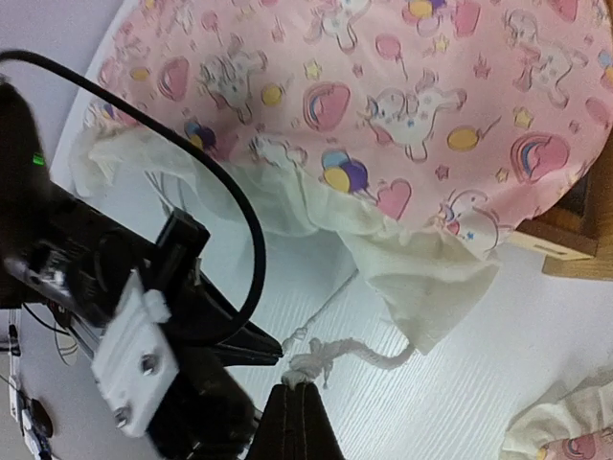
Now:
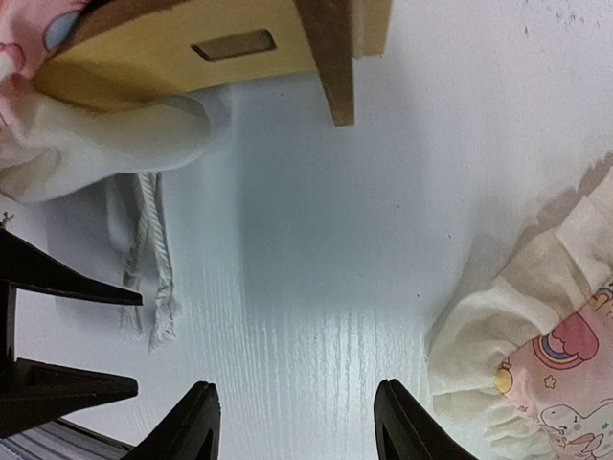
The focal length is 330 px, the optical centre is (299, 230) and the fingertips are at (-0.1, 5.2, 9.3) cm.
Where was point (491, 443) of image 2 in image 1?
out of view
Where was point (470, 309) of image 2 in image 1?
[541, 411]
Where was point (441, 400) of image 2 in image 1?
[504, 454]
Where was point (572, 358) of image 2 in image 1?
[579, 455]
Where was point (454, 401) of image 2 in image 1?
[510, 457]
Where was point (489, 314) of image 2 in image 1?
[549, 418]
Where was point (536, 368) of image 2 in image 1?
[560, 454]
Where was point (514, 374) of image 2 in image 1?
[548, 453]
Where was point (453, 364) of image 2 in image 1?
[521, 436]
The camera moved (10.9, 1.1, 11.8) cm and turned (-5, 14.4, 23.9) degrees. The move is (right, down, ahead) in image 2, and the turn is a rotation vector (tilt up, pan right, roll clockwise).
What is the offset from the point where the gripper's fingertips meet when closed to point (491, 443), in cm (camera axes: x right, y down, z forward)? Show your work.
In image 1: out of view, so can't triangulate
Depth by eye ≈ 14.5 cm
Right of the camera ≈ 11.5 cm
Down from the camera ≈ 12.7 cm
Offset = (right, down, depth) − fingertips = (11.5, 12.7, 14.5) − (-0.1, 5.2, 9.3) = (11.6, 7.5, 5.2) cm
If I closed now, would that point be between the fingertips? no
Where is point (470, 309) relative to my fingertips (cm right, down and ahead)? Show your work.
In image 1: (541, 411)
Lens distortion: too large to triangulate
Depth by eye ≈ 13.9 cm
Right of the camera ≈ 8.1 cm
Down from the camera ≈ 3.7 cm
Offset = (right, down, depth) − fingertips = (8.1, 3.7, 13.9) − (-0.1, 5.2, 9.3) = (8.2, -1.5, 4.6) cm
If I closed now, would that point be between the fingertips? no
